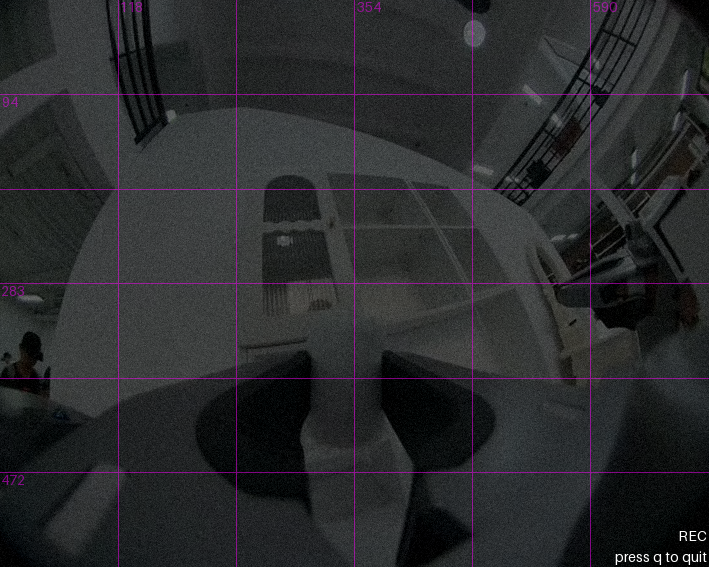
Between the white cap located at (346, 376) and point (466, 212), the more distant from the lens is point (466, 212).
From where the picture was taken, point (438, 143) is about 397.9 cm away.
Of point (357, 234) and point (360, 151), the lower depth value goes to point (357, 234).
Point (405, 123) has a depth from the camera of 350.7 cm.
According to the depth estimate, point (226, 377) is 7.3 cm from the camera.
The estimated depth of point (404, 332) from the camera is 74.5 cm.
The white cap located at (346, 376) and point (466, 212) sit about 98.5 cm from each other.
